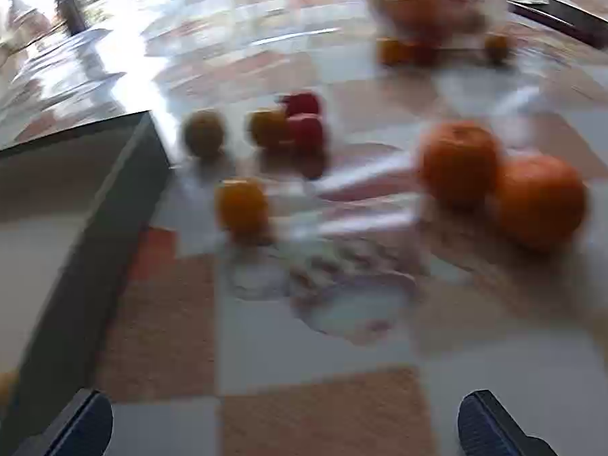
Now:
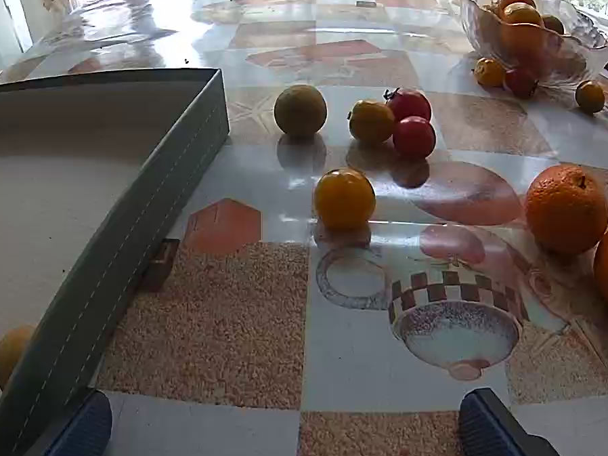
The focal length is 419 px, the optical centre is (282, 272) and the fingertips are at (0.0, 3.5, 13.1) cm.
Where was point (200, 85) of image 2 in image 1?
[130, 129]
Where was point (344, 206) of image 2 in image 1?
[238, 211]
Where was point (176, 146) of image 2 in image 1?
[118, 188]
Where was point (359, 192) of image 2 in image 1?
[249, 196]
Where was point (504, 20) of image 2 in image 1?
out of view
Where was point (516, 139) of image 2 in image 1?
[420, 108]
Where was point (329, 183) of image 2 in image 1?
[221, 194]
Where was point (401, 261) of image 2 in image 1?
[299, 248]
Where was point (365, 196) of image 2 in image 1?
[256, 198]
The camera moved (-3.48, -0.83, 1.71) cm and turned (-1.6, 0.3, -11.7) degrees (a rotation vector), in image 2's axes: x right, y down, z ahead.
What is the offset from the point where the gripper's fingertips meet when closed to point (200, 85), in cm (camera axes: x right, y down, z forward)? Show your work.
Match in image 1: (130, 129)
Lens distortion: too large to triangulate
Depth by eye ≈ 18.1 cm
Right of the camera ≈ -3.9 cm
Down from the camera ≈ -8.8 cm
From the fingertips = (right, down, depth) − fingertips = (-3.9, -8.8, 18.1) − (0.0, 3.5, 13.1) = (-3.9, -12.3, 5.0) cm
Is that point where the fingertips would close? no
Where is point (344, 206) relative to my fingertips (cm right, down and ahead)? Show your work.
Match in image 1: (238, 211)
Lens distortion: small
With the camera's turn undone = (238, 211) rotated by (1.6, -0.3, 11.7) degrees = (250, 191)
Parallax in x = 250 − 344 = -94 px
Pixels from centre = 250 − 282 = -32 px
Depth = (focal length × move right − pixels from centre × move ahead) / parallax = (419 × (-3.48) − (-32) × 1.71) / (-94) = (-1458.12 − (-54.72)) / (-94) = -1403.4 / (-94) = 14.9 cm
Right of the camera = (x − centre x) × depth / focal length = (344 − 282) × 14.9 / 419 = 2.2 cm
Down from the camera = (y − centre y) × depth / focal length = (206 − 272) × 14.9 / 419 = -2.3 cm
From the fingertips = (right, down, depth) − fingertips = (2.2, -2.3, 14.9) − (0.0, 3.5, 13.1) = (2.2, -5.8, 1.8) cm
Is that point where the fingertips would close? no
